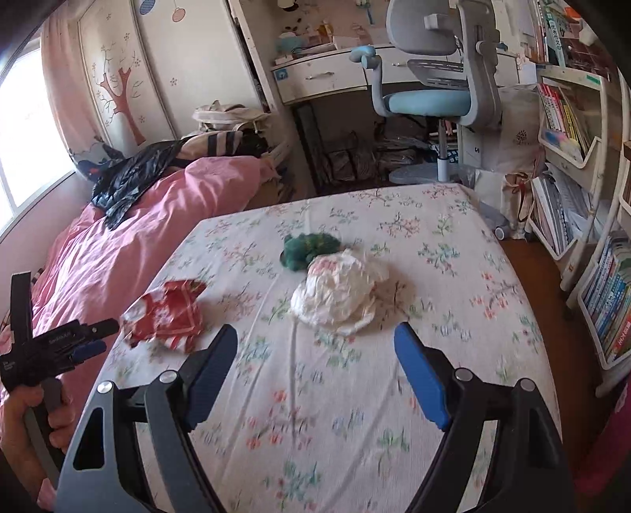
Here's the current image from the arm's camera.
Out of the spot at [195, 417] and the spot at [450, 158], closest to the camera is the spot at [195, 417].
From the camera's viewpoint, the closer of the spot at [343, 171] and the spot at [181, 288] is the spot at [181, 288].
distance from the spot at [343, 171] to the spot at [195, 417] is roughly 1.44 metres
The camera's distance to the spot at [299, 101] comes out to 0.97 metres.
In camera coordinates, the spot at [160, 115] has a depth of 0.99 metres.
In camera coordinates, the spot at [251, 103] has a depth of 0.95 metres.
